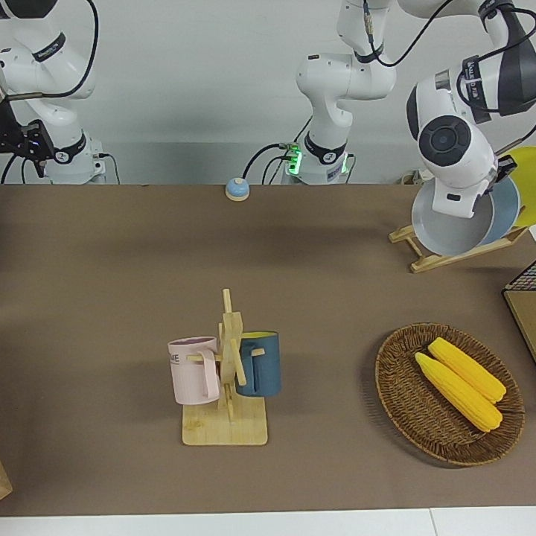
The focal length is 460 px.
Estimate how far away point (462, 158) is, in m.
0.66
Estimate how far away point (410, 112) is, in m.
0.74
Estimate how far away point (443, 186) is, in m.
0.79
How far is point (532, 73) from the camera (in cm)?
63.4
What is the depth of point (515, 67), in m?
0.64
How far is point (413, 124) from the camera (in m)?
0.74
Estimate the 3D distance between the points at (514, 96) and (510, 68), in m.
0.04
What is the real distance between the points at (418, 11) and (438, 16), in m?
0.04
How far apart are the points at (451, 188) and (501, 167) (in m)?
0.13
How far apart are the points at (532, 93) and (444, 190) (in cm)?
19.1
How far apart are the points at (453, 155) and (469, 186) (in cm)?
13.3
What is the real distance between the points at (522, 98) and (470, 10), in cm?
19.8
